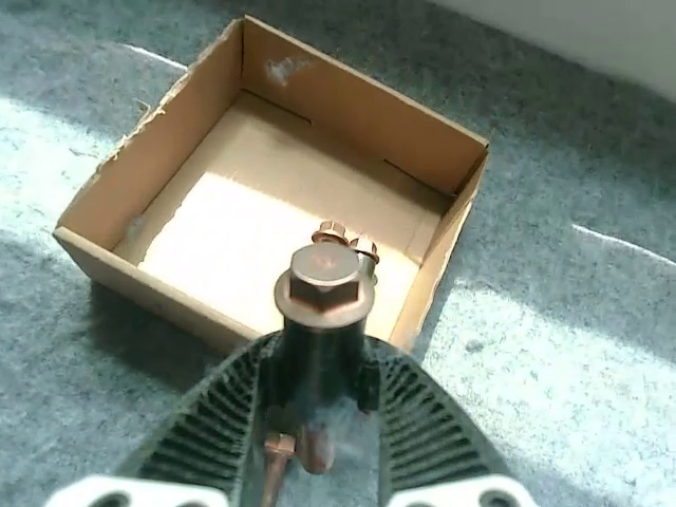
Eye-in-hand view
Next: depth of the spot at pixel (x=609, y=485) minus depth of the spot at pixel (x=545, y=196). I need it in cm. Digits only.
-7.2
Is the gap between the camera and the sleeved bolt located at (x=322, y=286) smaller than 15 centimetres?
Yes
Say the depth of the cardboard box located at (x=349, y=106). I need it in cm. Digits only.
27.8
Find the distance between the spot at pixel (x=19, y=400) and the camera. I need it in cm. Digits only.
21.2
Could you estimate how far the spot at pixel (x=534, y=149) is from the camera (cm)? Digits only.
33.7
